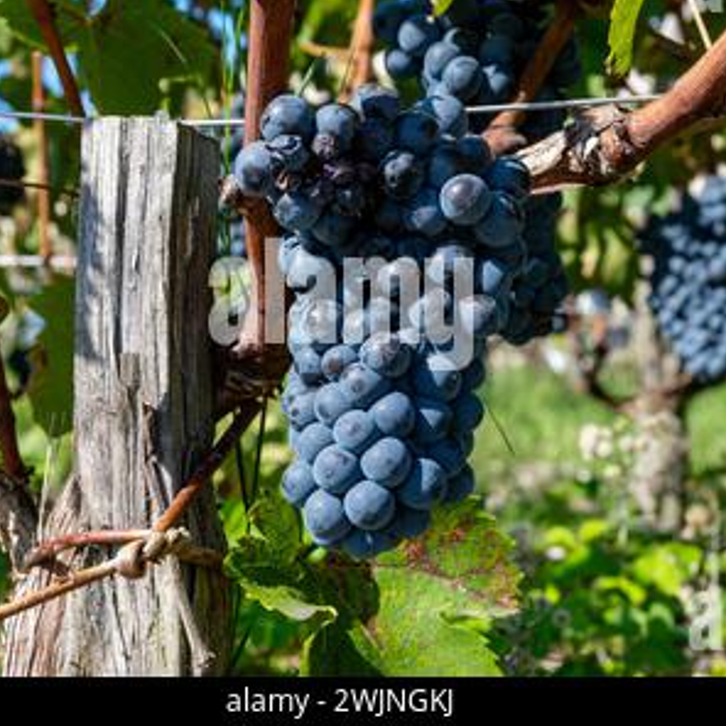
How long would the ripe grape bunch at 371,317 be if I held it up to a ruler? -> 6.2in, roughly.
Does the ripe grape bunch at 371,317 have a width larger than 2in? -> Yes
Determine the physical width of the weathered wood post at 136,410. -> Looks like 1.9in.
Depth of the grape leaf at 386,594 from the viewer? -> Roughly 34.8in.
